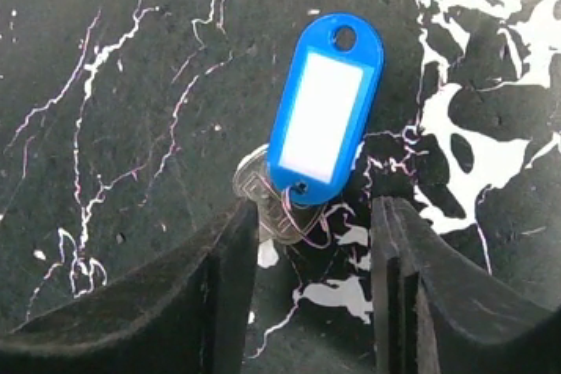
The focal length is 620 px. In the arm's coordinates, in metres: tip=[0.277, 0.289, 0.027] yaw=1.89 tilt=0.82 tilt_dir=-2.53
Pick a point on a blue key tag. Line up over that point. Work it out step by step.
Blue key tag: pixel (337, 65)
Spot straight below the gripper: (316, 205)
Error right in the picture ≈ 0.005 m
Error up in the picture ≈ 0.034 m
Picture right, in the arm's axes = (cos(yaw), sin(yaw)) = (cos(1.89), sin(1.89)) = (-0.314, 0.949)
Picture up, in the arm's axes = (-sin(yaw), cos(yaw)) = (-0.949, -0.314)
Move = error right · picture right + error up · picture up = 0.005 · (-0.314, 0.949) + 0.034 · (-0.949, -0.314) = (-0.034, -0.006) m
New position = tip + move = (0.277, 0.289) + (-0.034, -0.006) = (0.243, 0.283) m
Distance to move = √((-0.034)² + (-0.006)²) = 0.035 m
Lined up already (within 0.02 m)? 0.035 ≥ 0.02, so no
